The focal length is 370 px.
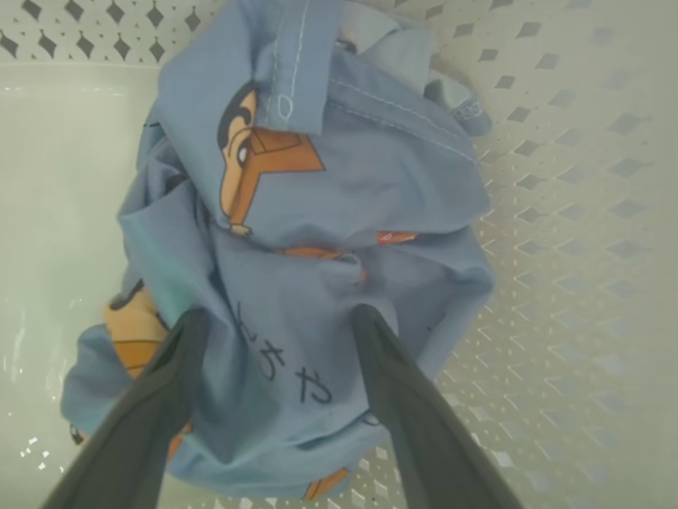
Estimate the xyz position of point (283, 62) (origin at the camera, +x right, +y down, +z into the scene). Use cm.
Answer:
(-1.5, -5.1, 9.5)

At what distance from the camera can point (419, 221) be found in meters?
0.12

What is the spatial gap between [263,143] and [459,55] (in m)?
0.08

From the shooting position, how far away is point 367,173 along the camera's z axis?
0.355 feet

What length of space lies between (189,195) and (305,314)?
0.148ft

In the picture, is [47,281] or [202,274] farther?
[47,281]

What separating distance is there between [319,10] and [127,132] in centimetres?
8.9

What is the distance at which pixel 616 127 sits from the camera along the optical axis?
4.67 inches

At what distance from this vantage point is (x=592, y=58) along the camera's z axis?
0.11 m

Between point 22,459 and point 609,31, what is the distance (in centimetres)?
24.9

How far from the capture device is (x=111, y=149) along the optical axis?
0.13 m

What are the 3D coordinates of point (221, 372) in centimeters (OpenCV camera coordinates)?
(-2.9, 2.9, 8.9)

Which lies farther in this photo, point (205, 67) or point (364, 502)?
point (364, 502)

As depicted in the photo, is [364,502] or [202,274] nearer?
[202,274]

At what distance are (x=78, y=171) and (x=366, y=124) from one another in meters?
0.11

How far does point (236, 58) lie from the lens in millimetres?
94

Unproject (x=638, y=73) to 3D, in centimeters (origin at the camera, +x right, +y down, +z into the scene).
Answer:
(8.3, -5.0, 10.8)

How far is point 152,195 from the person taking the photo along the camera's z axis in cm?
9.6

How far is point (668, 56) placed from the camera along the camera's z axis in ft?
0.33

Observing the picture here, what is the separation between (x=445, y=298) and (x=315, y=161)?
2.47 inches

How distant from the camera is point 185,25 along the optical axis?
0.11 meters
